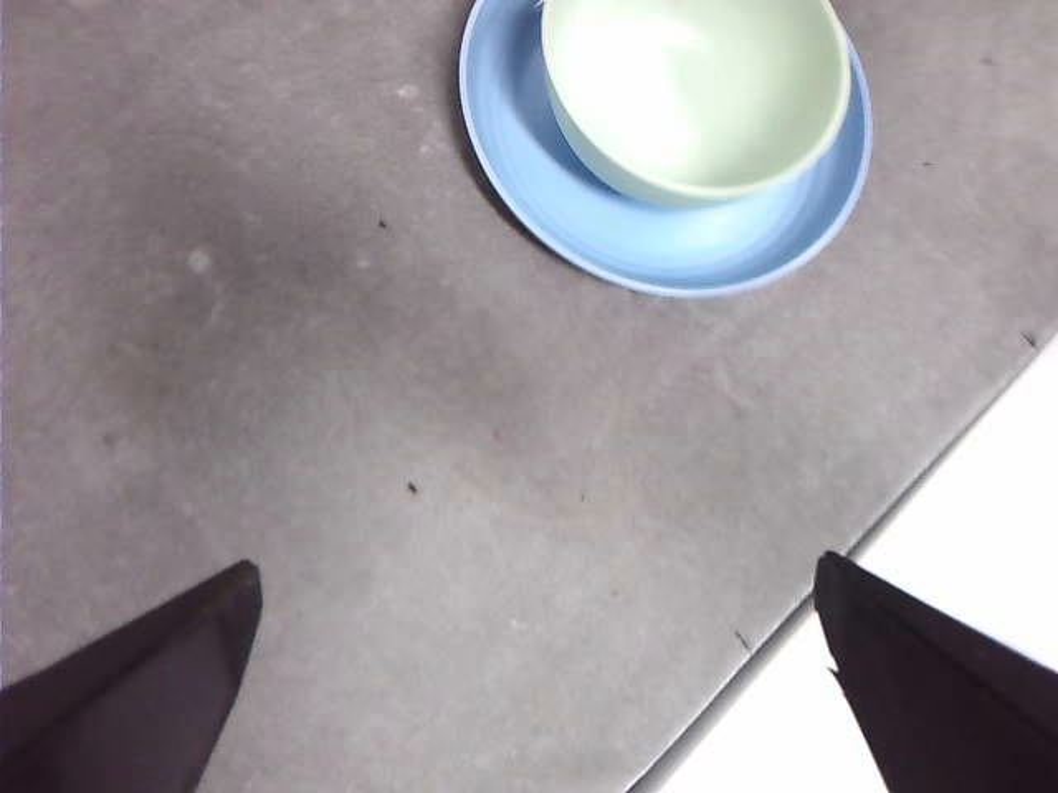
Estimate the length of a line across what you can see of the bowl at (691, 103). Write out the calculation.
True size ≈ 13.3 cm
Edges: (551, 102), (847, 102)
Apparent size = 847 - 551 = 296 px
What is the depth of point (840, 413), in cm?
36.3
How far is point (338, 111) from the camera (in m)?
0.355
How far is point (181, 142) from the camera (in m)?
0.340
